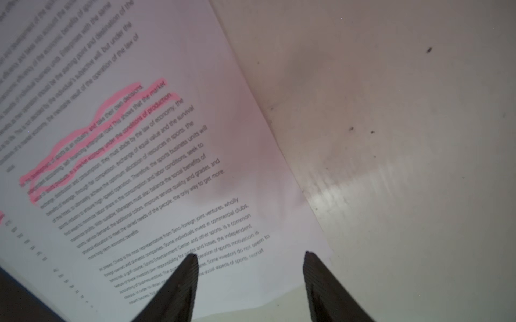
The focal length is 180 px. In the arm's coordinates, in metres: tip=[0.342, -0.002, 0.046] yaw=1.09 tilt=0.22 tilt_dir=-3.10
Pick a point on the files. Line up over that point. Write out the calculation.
Files: at (140, 167)
Going straight down, the gripper lands at: (252, 222)
Gap right in the picture ≈ -0.075 m
Gap up in the picture ≈ 0.036 m
Picture right, in the arm's axes = (cos(yaw), sin(yaw)) = (cos(1.09), sin(1.09)) = (0.462, 0.887)
Picture up, in the arm's axes = (-sin(yaw), cos(yaw)) = (-0.887, 0.462)
Move = gap right × picture right + gap up × picture up = -0.075 × (0.462, 0.887) + 0.036 × (-0.887, 0.462) = (-0.067, -0.050) m
Target = tip + move = (0.342, -0.002) + (-0.067, -0.050) = (0.275, -0.052) m
Length of the move = √((-0.067)² + (-0.050)²) = 0.084 m
Lined up before moving (within 0.02 m)? 0.084 ≥ 0.02, so no
